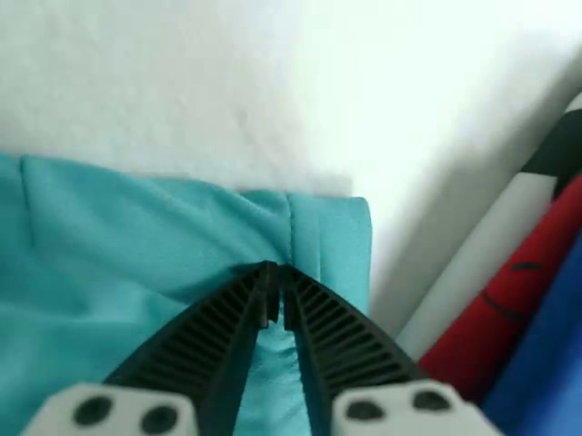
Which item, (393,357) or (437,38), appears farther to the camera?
(437,38)

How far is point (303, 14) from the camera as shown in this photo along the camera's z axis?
0.381ft

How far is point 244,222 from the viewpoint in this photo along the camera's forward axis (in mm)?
127

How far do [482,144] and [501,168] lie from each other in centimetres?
1.0

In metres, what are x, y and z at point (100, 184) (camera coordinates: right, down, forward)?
(-0.058, -0.010, 0.120)

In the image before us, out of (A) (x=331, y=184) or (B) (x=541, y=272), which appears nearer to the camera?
(B) (x=541, y=272)

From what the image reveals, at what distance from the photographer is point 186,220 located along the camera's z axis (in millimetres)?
124

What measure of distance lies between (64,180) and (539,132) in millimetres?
143

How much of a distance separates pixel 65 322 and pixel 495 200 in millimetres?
139

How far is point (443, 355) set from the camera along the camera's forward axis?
0.379 feet

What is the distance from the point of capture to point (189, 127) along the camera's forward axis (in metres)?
0.122

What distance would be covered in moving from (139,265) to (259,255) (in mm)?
36

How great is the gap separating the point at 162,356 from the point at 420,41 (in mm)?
109

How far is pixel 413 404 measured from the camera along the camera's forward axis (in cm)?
7.5

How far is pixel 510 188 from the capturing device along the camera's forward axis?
0.122 m

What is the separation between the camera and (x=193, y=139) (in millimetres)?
123

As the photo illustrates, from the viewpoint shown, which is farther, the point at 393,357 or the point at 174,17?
the point at 174,17

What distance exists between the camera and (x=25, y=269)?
12.0cm

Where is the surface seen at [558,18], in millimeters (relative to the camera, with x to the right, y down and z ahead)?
(76, -59, 120)

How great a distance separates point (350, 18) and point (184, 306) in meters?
0.100

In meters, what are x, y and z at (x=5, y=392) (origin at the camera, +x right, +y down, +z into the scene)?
(-0.089, 0.053, 0.123)
